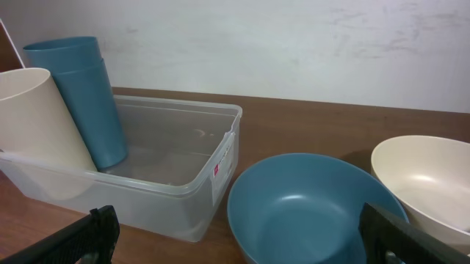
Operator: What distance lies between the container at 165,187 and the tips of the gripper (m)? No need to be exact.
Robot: 0.15 m
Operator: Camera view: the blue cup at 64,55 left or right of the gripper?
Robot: left
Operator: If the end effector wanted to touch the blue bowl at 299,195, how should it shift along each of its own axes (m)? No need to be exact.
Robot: right by 0.09 m, down by 0.14 m and forward by 0.18 m
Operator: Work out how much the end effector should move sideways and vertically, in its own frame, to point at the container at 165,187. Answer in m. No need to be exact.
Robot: left by 0.06 m and down by 0.07 m
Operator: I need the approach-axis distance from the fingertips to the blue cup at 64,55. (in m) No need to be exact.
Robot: 0.24 m
